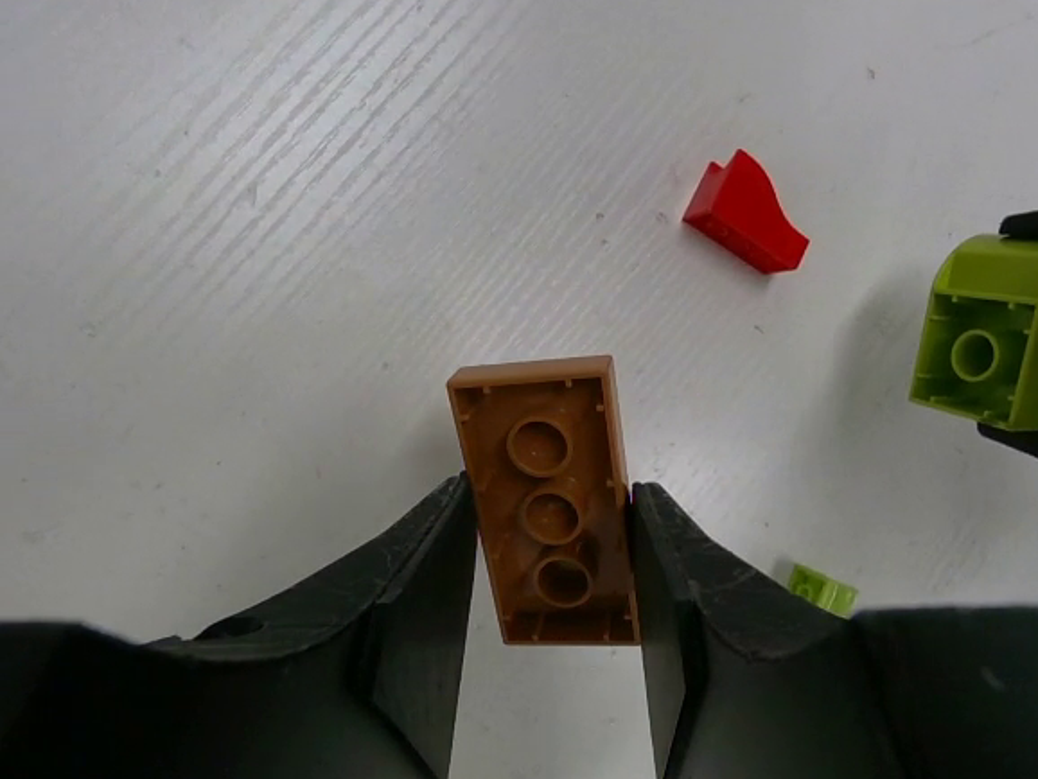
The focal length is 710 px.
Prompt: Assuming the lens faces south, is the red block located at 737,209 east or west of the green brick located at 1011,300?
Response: east

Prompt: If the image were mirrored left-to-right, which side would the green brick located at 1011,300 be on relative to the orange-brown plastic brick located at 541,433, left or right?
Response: left

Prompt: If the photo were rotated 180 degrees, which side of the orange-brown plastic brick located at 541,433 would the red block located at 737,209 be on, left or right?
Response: left

